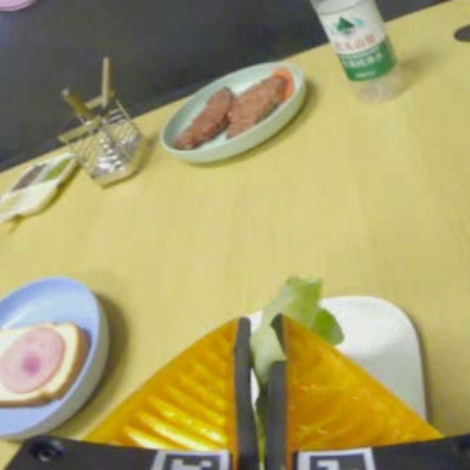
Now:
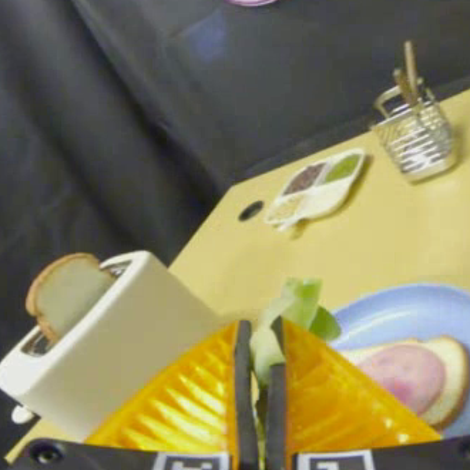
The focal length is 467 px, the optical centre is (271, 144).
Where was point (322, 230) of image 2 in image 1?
[30, 225]
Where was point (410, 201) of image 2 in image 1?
[95, 203]
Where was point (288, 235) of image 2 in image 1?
[5, 229]
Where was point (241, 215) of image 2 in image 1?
out of view
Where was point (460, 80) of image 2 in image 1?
[180, 87]
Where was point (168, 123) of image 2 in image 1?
out of view
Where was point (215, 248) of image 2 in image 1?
out of view
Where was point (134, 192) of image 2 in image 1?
out of view
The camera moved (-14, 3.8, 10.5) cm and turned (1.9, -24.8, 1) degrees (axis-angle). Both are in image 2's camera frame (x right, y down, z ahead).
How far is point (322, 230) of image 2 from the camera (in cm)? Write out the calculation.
Same point in image 1: (30, 225)
Lens distortion: too large to triangulate
Depth ≈ 61.7 cm
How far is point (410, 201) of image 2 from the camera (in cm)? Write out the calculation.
Same point in image 1: (95, 203)
Lens distortion: too large to triangulate
Depth ≈ 55.3 cm
